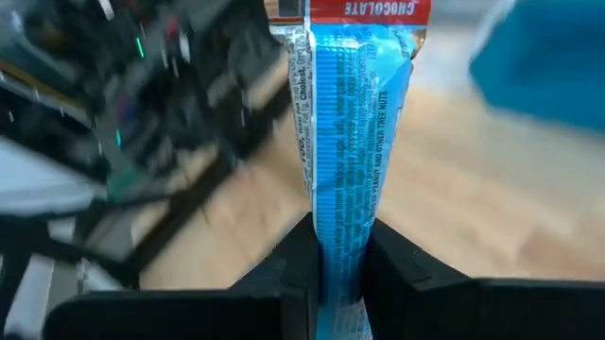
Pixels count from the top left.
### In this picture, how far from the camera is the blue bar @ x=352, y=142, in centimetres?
6.9 cm.

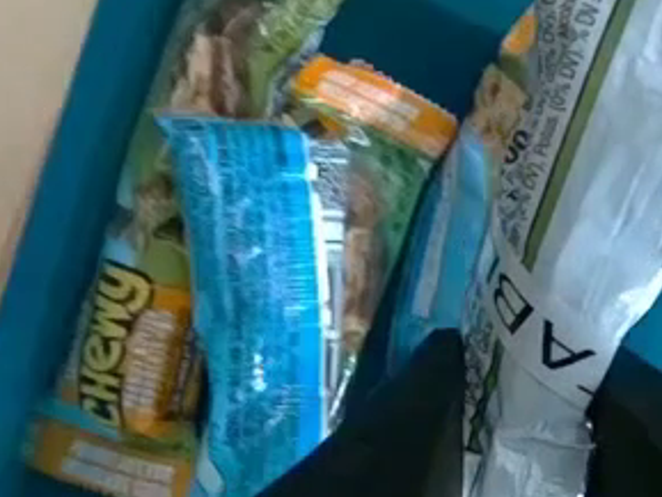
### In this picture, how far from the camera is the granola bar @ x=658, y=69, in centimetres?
7.7 cm.

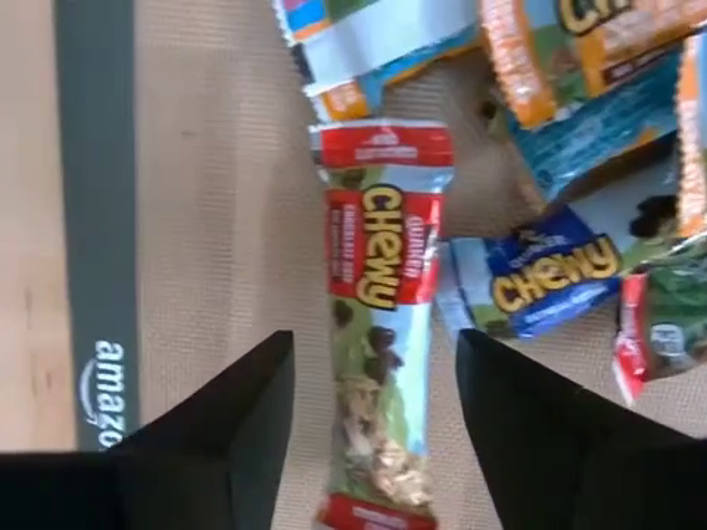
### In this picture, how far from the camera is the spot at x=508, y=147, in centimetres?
12.7 cm.

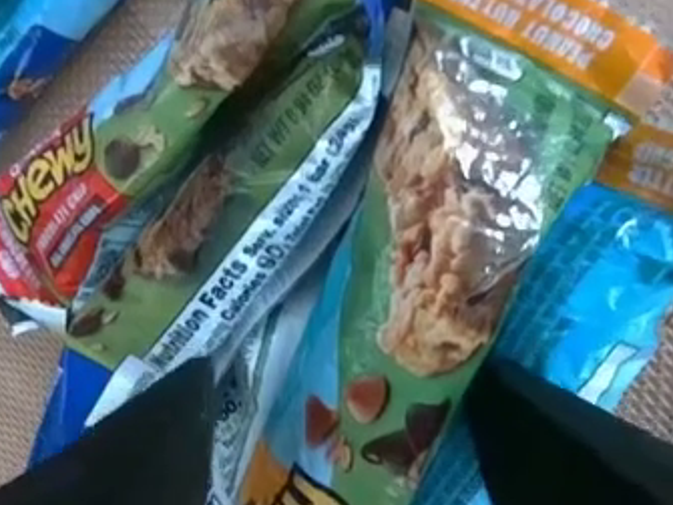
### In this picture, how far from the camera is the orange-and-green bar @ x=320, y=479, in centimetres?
10.4 cm.

